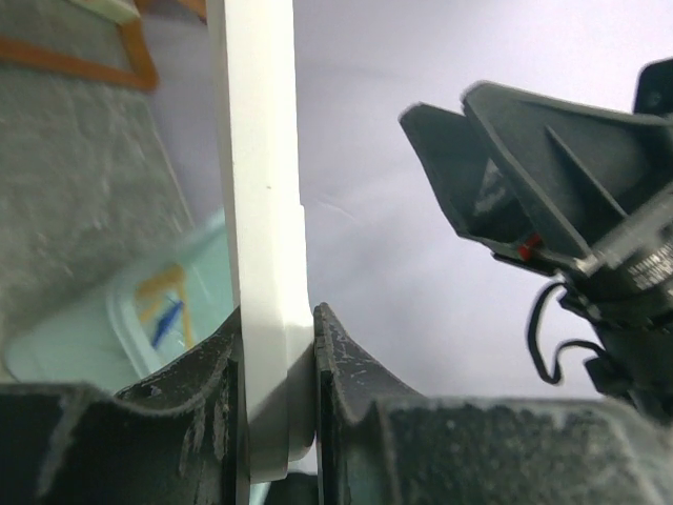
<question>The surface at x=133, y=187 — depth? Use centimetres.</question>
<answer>approximately 56.1 centimetres</answer>
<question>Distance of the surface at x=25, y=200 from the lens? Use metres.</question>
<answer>approximately 0.398 metres</answer>
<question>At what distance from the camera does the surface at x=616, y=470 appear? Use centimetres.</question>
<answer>approximately 3.3 centimetres</answer>
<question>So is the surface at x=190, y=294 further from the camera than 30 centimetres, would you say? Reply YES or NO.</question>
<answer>YES</answer>
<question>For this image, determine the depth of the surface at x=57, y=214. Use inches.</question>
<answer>approximately 16.9 inches</answer>
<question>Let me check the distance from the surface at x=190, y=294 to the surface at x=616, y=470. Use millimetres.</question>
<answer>approximately 555 millimetres</answer>
